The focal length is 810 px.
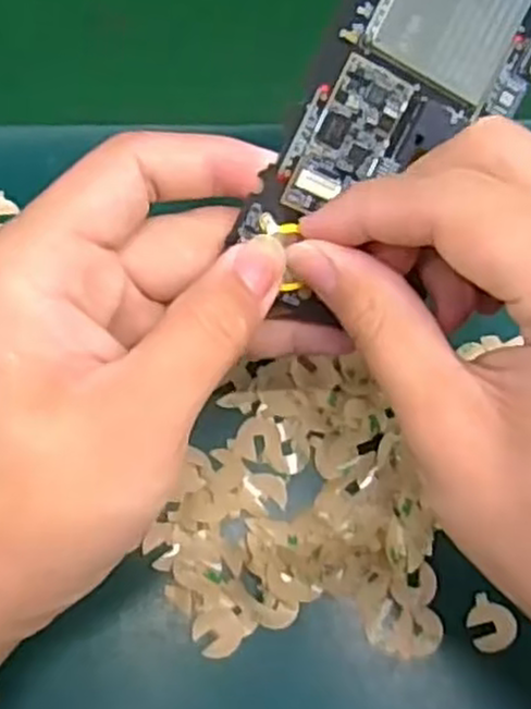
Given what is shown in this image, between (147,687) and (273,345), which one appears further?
(147,687)

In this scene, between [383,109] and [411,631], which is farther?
[411,631]

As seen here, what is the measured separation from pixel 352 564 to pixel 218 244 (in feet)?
0.445

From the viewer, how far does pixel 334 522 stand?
0.306m

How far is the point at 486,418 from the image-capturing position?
0.652 feet

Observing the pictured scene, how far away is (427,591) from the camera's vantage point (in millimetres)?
300

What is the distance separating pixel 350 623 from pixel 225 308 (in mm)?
143

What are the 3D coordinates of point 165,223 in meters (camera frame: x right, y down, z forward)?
(-0.028, -0.037, 0.231)

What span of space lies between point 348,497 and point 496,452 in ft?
0.388

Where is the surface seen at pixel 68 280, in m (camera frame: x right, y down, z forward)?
(-0.050, -0.019, 0.205)

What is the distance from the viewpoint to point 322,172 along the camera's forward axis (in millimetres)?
230

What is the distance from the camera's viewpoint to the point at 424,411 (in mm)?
208

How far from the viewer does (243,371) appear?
324 mm

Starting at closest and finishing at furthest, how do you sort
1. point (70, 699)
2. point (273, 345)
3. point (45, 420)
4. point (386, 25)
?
point (45, 420) < point (386, 25) < point (273, 345) < point (70, 699)

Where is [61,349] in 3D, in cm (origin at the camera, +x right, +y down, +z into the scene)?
(-5.1, -0.1, 20.1)

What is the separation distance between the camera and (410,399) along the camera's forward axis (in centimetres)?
21.1

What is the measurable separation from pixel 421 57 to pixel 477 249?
0.217 ft

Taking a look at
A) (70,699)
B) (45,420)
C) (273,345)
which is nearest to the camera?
(45,420)

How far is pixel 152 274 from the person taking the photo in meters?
0.230

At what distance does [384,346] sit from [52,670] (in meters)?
0.175

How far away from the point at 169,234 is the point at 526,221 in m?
0.098

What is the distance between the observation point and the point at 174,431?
0.670ft

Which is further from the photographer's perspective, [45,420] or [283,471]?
[283,471]
